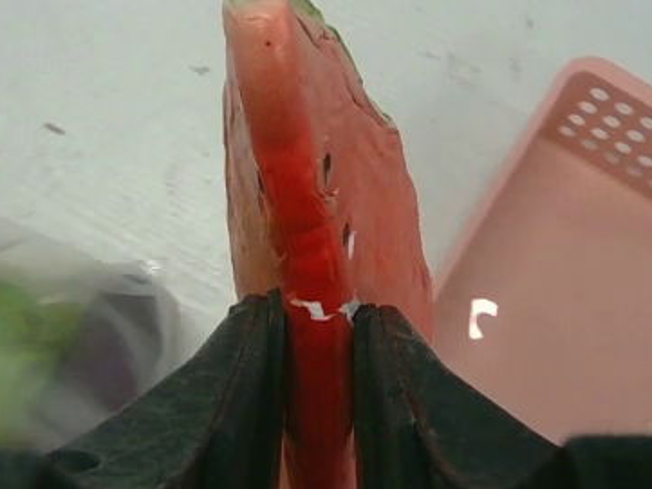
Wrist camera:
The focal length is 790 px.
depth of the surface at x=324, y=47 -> The surface at x=324, y=47 lies at roughly 4.6 inches from the camera.
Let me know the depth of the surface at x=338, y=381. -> From the viewpoint of this photo, the surface at x=338, y=381 is 5.2 inches away.
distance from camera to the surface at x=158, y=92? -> The distance between the camera and the surface at x=158, y=92 comes out to 18.4 inches.
